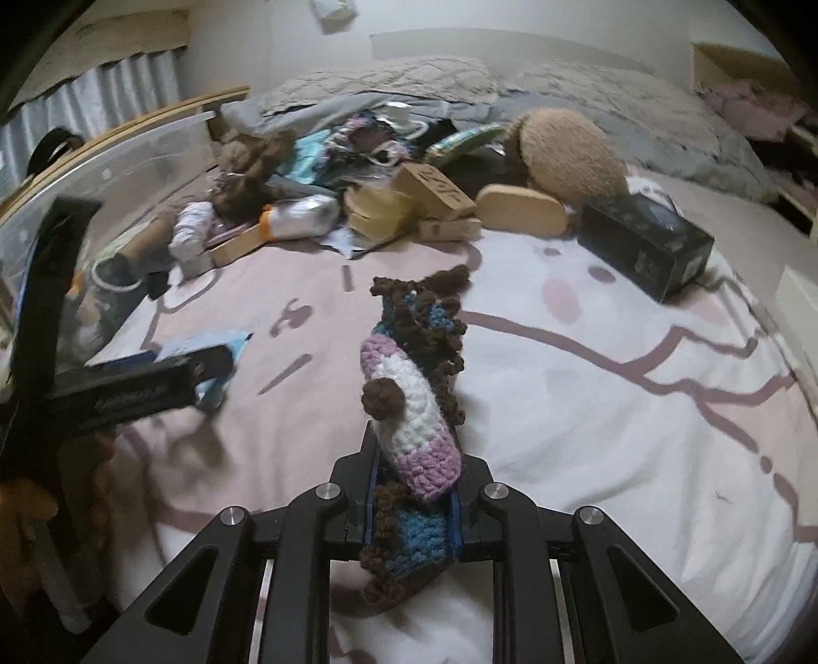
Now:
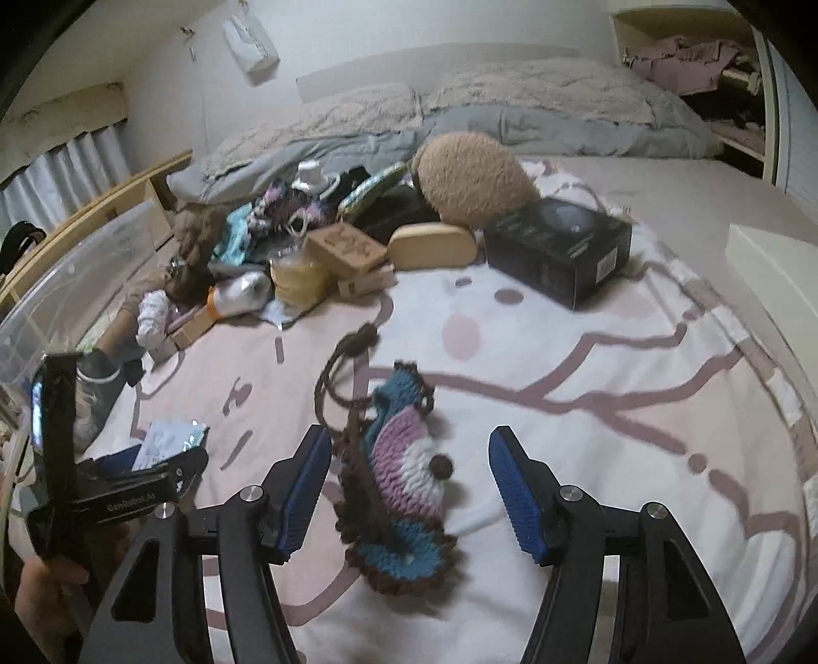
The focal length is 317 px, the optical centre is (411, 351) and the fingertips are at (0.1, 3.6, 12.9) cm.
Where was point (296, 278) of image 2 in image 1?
[378, 207]
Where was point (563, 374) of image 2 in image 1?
[658, 358]
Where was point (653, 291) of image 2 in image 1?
[727, 305]
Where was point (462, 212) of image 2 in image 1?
[561, 185]
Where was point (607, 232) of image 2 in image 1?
[696, 239]
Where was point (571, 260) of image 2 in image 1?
[672, 253]
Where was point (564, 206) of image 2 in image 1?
[655, 206]
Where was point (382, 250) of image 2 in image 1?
[471, 201]
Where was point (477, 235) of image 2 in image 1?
[567, 211]
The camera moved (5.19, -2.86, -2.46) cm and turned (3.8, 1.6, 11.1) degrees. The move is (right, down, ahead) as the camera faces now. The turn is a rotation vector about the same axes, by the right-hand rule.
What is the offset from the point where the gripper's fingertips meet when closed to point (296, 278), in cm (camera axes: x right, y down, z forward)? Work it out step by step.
Match in image 1: (378, 207)
Lens distortion: too large to triangulate
Depth ~ 27.4 cm
Right of the camera ~ -10.7 cm
Down from the camera ~ -6.8 cm
Offset = (right, down, depth) - fingertips = (-10.7, -6.8, 27.4) - (0.1, 3.6, 12.9) = (-10.8, -10.4, 14.5) cm
Between the fingers? no
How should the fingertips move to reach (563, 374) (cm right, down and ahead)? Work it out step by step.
Match in image 1: (658, 358)
Lens distortion: too large to triangulate
Depth ~ 17.7 cm
Right of the camera ~ 9.2 cm
Down from the camera ~ 1.4 cm
Offset = (right, down, depth) - fingertips = (9.2, 1.4, 17.7) - (0.1, 3.6, 12.9) = (9.1, -2.2, 4.8) cm
Between the fingers? no
